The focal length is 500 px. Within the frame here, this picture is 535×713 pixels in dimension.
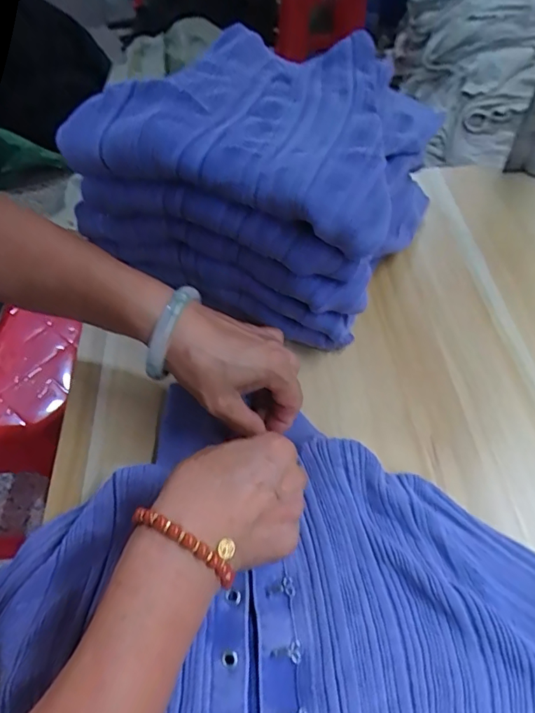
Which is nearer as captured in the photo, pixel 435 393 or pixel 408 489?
pixel 408 489

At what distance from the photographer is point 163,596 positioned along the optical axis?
0.826 ft

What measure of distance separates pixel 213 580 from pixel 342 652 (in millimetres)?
108

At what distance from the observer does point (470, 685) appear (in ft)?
0.987

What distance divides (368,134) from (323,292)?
4.76 inches

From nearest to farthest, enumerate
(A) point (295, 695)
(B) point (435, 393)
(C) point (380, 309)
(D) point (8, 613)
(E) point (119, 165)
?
(A) point (295, 695)
(D) point (8, 613)
(E) point (119, 165)
(B) point (435, 393)
(C) point (380, 309)

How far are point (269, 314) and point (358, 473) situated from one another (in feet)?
0.512

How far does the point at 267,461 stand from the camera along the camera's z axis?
0.304 m

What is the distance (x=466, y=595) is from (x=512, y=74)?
169.7cm

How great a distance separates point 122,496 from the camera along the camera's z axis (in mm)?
352

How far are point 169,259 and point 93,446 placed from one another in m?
0.171

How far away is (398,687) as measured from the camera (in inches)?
11.87

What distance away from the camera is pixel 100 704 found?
229 mm

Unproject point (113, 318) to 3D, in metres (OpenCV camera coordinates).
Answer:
(-0.106, -0.026, 0.347)

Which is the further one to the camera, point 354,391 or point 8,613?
point 354,391

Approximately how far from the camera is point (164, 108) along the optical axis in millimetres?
385

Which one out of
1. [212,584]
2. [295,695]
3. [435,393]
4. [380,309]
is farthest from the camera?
[380,309]

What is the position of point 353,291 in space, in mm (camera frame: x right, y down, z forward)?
(70, -52, 404)

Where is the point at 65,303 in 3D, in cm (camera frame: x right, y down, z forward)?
(-14.5, -3.8, 35.8)

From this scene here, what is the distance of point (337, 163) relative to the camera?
0.346 meters

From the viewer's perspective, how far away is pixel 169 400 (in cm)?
42.6

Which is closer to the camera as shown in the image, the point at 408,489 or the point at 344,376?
the point at 408,489

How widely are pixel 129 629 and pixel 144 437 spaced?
0.618 ft
